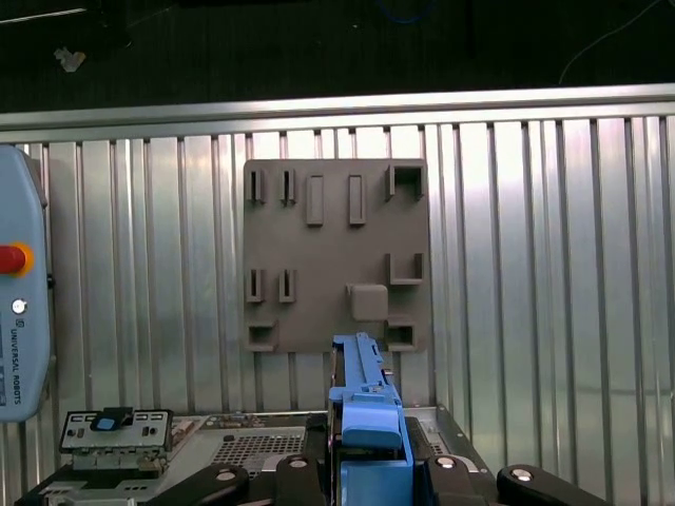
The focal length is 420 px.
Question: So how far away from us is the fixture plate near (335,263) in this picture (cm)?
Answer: Looks like 47 cm.

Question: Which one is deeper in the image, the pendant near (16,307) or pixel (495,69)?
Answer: Pixel (495,69) lies farther out.

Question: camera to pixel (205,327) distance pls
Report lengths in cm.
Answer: Estimated at 48 cm.

